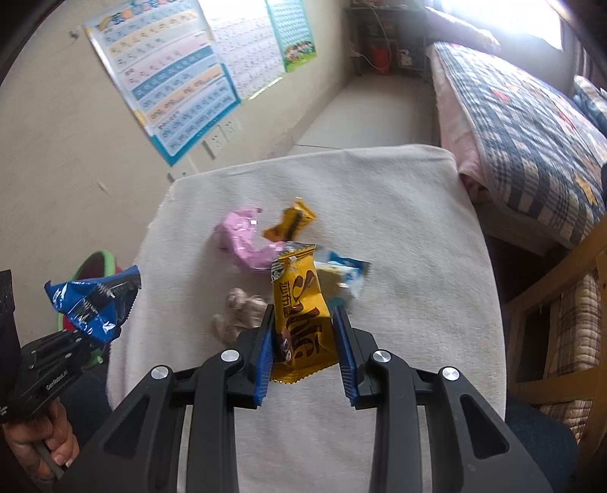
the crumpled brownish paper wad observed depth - 20 centimeters
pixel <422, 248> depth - 25 centimeters
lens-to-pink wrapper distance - 25 centimeters
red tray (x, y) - red tray not found
